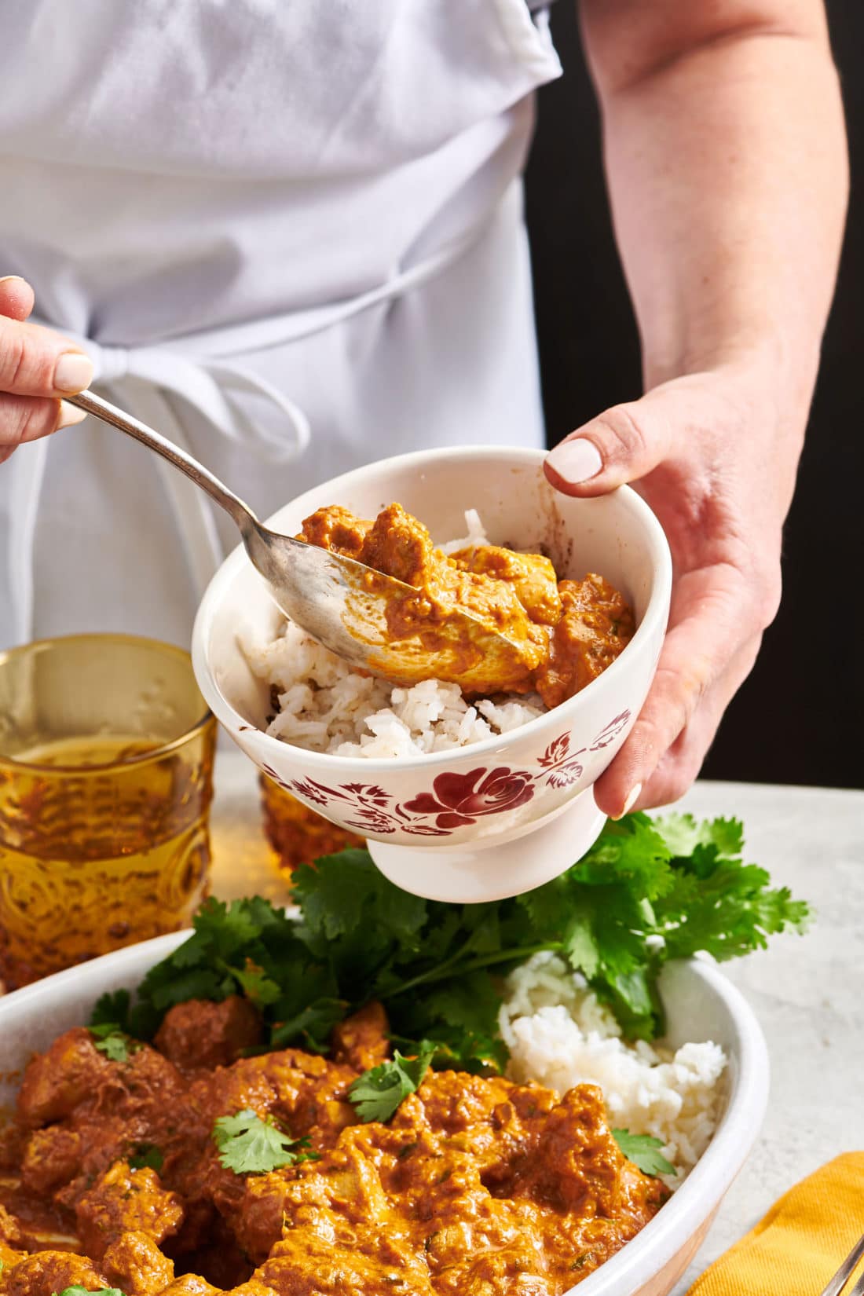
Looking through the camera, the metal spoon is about 58.9 cm away.
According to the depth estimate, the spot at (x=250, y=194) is 79.9 cm from the camera.
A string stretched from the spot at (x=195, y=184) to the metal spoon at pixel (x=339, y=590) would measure 26.1 cm.
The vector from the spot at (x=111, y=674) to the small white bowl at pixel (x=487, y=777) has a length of 26.9 cm.
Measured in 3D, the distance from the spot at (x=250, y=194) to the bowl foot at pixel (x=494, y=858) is 31.2 cm.
